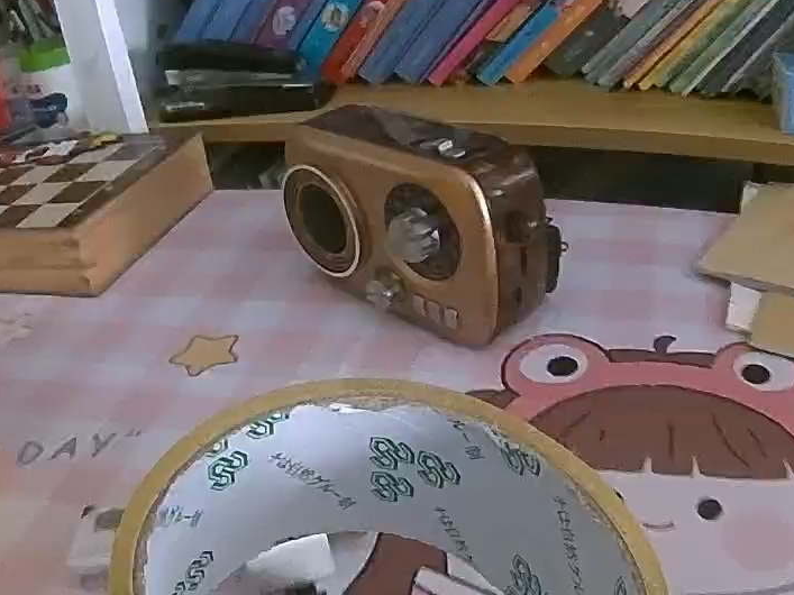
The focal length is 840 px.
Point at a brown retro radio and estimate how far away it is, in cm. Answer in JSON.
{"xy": [426, 220], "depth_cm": 33.7}
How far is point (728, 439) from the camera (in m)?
0.30
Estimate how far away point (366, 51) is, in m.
0.54
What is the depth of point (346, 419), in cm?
14.0
